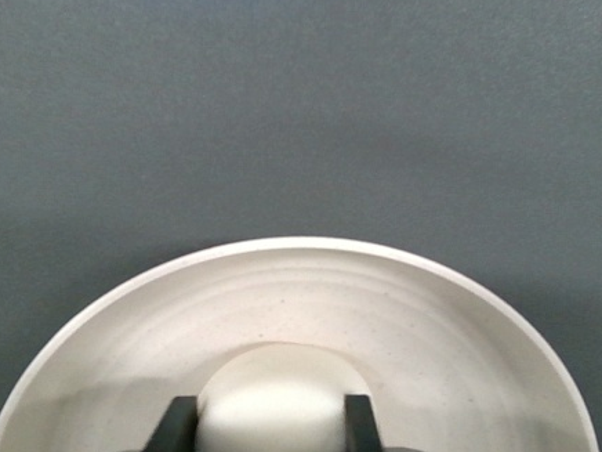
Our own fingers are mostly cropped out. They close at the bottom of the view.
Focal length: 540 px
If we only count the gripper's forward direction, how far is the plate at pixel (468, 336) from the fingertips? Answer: approx. 1.1 centimeters
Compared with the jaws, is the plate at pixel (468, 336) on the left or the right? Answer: right
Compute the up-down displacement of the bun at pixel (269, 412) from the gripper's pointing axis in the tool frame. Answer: 1.8 centimeters up
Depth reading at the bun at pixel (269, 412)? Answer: approx. 14.6 centimeters
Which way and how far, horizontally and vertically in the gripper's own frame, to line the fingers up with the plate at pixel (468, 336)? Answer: 6.3 centimeters right, then 3.2 centimeters up
